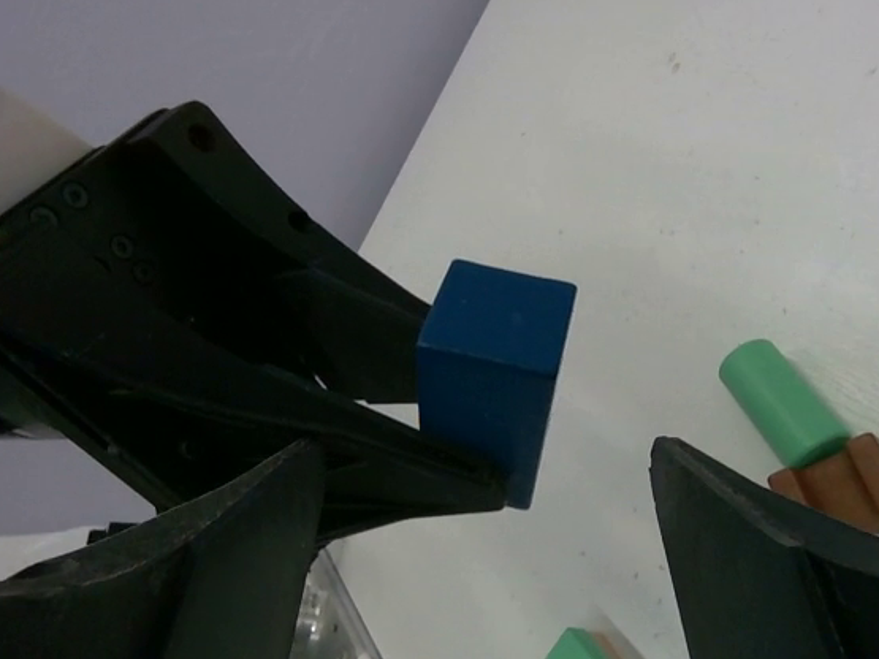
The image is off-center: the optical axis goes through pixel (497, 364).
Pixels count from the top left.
Could you estimate how far the green cylinder is from the gripper's fingertips in each direction? Please give signed x, y, z in metres, where the axes are x right, y down, z forward.
(0.127, -0.003, 0.121)
